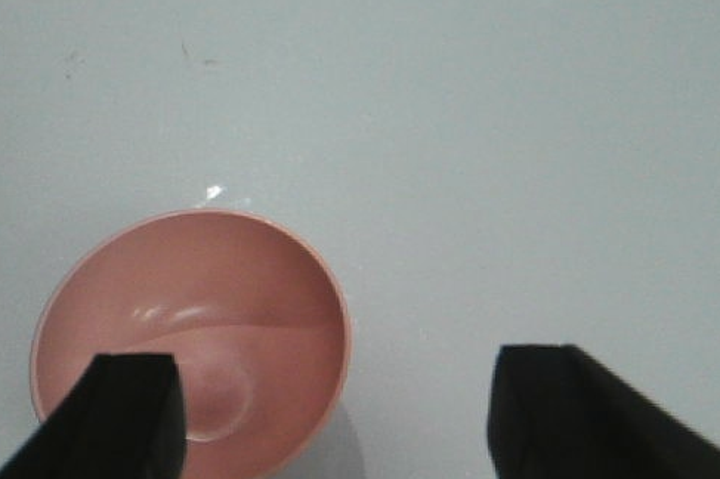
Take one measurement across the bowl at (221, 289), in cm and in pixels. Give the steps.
Real span ≈ 13.3 cm
Edge pixels: (73, 270), (325, 419)
Apparent span = √((325 − 73)² + (419 − 270)²) = 293 px
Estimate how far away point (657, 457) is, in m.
0.079
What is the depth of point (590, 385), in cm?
9.7
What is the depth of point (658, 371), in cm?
37.0
